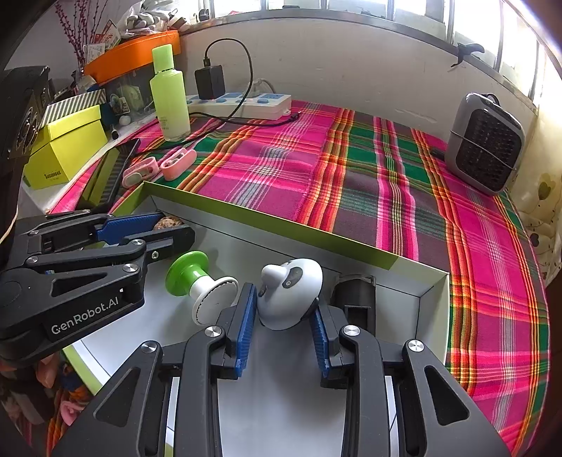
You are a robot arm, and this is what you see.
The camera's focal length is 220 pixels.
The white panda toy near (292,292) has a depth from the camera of 0.098 meters.
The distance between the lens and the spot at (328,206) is 0.182 meters.
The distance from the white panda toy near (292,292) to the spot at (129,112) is 0.567 meters.
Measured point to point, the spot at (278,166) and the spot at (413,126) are 0.388 meters apart.
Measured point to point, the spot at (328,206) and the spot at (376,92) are 0.376 meters apart.
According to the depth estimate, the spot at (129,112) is 0.368 meters from the camera.
